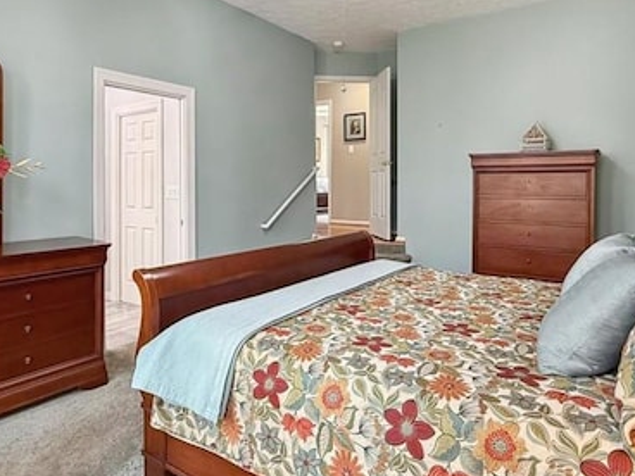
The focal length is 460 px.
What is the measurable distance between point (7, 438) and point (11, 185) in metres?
1.42

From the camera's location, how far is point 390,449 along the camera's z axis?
47.8 inches

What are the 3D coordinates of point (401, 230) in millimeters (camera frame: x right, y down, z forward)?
(878, -100, 4861)

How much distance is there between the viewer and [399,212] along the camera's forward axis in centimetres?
486

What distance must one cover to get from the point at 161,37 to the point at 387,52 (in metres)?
2.87

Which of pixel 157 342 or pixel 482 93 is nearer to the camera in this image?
pixel 157 342

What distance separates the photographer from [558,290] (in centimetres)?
223

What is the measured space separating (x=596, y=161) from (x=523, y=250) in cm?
86

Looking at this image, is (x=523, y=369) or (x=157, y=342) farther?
(x=157, y=342)

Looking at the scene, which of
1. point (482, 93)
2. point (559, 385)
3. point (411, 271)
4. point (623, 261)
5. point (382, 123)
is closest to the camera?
point (559, 385)

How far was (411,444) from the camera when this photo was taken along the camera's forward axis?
1.18 m

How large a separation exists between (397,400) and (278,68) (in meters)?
4.09

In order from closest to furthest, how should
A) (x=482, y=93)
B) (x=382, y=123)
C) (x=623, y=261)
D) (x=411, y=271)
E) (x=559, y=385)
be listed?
(x=559, y=385), (x=623, y=261), (x=411, y=271), (x=482, y=93), (x=382, y=123)

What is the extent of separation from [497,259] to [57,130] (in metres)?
3.39

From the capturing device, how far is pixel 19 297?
2327mm

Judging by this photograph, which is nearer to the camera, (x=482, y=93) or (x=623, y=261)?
(x=623, y=261)

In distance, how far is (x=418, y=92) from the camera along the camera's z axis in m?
4.60

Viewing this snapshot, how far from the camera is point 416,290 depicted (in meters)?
2.20

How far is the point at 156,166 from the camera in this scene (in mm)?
4087

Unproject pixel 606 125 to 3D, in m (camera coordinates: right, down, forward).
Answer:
(2.38, -0.94, 3.76)

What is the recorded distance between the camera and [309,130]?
5.12 metres

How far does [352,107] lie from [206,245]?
15.4 ft

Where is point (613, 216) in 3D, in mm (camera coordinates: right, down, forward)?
(2437, -193, 3824)
